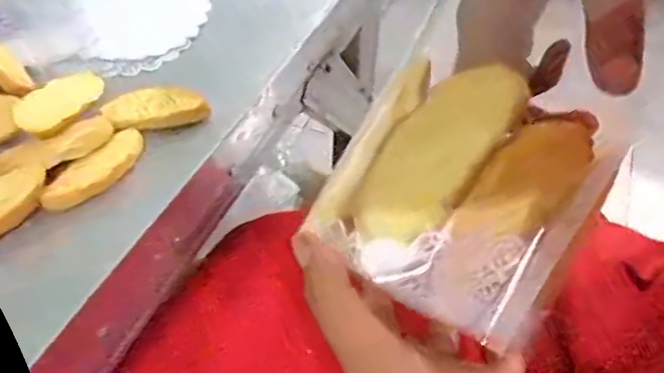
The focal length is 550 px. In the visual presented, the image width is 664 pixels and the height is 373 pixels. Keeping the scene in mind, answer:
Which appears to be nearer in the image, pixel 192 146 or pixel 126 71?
pixel 192 146

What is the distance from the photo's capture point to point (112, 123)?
0.432 m

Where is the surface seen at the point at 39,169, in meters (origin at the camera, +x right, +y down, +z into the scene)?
(-0.208, -0.012, 0.393)

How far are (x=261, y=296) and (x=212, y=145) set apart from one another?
13.5cm

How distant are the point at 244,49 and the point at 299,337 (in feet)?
0.918

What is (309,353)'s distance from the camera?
18.24 inches

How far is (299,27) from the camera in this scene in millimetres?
579

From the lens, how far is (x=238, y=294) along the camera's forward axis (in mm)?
462

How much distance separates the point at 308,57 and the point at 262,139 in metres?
0.106

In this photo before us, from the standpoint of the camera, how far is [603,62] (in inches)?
8.71

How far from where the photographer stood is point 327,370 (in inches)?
18.19

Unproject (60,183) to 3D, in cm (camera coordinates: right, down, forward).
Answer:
(-19.4, -0.2, 39.4)

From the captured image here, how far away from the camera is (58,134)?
412mm

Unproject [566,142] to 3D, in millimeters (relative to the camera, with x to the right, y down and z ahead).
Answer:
(90, -17, 212)

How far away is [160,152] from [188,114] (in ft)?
0.128

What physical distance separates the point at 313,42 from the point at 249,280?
248 mm

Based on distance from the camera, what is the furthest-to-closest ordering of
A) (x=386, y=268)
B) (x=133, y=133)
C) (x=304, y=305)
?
(x=304, y=305) → (x=133, y=133) → (x=386, y=268)

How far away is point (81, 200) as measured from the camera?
393mm

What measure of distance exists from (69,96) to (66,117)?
2.5cm

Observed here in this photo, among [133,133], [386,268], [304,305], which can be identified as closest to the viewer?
[386,268]

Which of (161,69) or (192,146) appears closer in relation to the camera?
(192,146)

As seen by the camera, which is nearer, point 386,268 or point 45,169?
point 386,268

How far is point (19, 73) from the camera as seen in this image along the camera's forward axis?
0.473m
